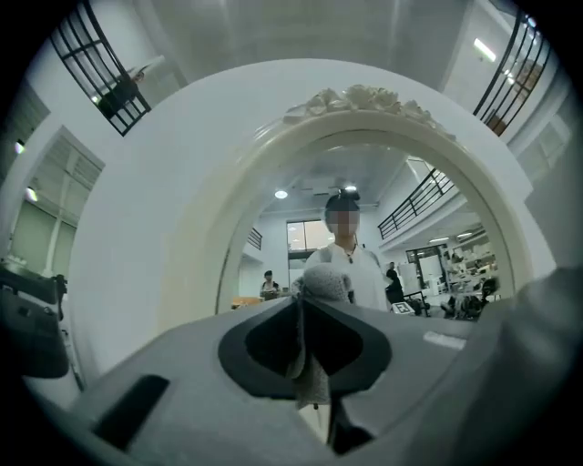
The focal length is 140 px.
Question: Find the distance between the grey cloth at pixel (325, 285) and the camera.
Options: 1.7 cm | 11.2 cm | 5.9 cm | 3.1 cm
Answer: 11.2 cm

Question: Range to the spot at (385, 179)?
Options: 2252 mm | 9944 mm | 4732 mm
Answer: 4732 mm

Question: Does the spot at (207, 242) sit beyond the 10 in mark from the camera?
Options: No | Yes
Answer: No

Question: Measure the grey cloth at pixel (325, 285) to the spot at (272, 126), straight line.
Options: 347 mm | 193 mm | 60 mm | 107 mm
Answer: 193 mm

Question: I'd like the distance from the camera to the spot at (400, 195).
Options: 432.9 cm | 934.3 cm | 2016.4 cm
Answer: 432.9 cm

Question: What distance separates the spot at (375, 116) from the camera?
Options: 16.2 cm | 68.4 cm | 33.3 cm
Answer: 16.2 cm

